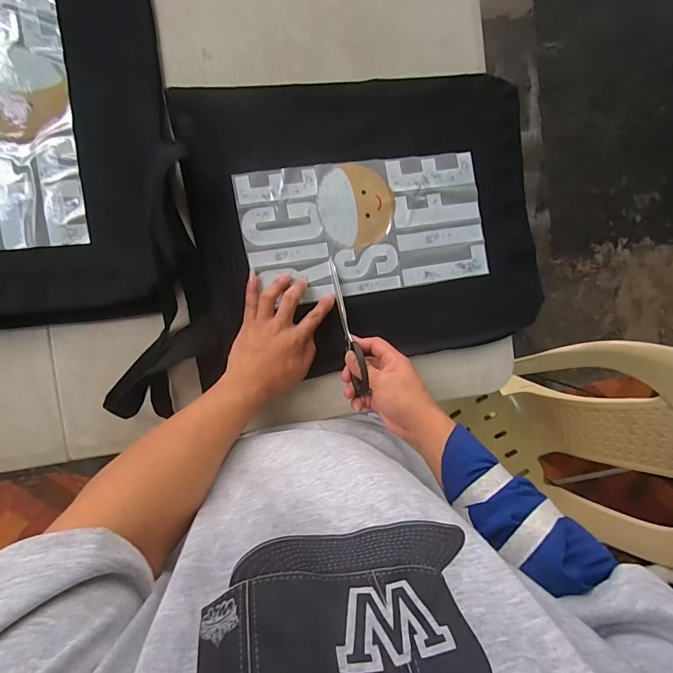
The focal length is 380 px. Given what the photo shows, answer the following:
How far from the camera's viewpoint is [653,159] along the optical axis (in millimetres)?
1603

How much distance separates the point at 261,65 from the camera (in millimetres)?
482

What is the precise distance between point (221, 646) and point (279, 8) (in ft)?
2.116

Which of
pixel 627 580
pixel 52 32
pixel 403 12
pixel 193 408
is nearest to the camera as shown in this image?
pixel 627 580

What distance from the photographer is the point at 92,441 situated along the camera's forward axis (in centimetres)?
47.1

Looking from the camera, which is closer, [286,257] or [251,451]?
[251,451]

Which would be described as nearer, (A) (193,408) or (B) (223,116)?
(A) (193,408)

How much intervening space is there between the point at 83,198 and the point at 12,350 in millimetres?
204

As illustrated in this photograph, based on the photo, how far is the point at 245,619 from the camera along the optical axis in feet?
0.623

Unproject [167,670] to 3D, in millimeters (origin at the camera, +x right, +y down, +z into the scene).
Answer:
(-71, 140, 158)

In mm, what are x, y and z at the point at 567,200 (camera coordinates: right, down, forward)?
(908, -533, 1484)

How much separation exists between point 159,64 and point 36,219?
241 millimetres

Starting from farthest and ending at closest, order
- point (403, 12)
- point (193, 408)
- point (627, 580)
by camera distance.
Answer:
point (403, 12) → point (193, 408) → point (627, 580)

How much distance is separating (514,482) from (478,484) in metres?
0.034

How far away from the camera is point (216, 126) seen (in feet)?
1.518

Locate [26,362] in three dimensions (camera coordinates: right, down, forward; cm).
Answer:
(-37.9, 3.1, 46.2)

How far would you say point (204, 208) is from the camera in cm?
46.9

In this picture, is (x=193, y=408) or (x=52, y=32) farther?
(x=52, y=32)

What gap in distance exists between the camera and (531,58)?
1405 millimetres

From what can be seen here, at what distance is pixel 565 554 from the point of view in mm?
294

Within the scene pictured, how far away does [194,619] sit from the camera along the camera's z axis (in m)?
0.188

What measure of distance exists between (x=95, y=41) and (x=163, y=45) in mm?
78

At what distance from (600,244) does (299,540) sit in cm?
172.7
